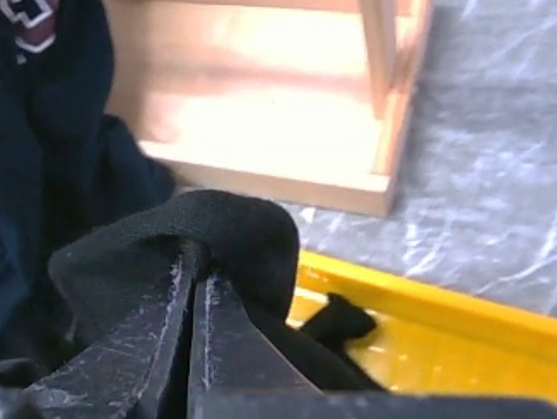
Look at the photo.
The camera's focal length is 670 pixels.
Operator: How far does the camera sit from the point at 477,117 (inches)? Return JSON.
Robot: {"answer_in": 24.8}
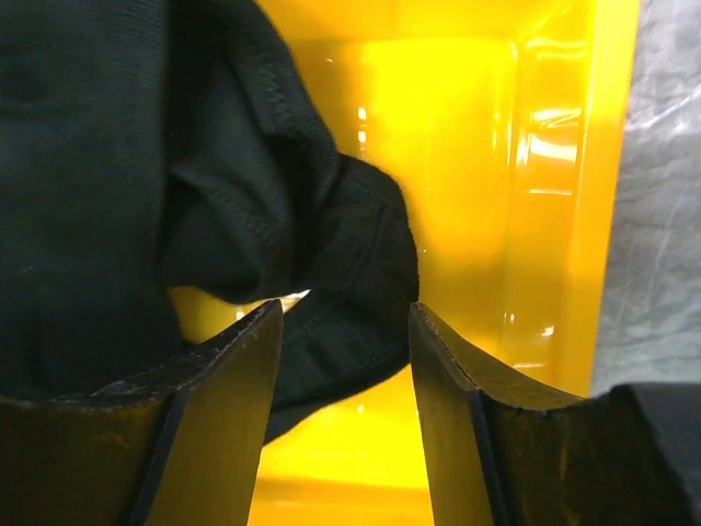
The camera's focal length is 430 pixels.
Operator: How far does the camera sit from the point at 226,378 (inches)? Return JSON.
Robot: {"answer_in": 3.5}
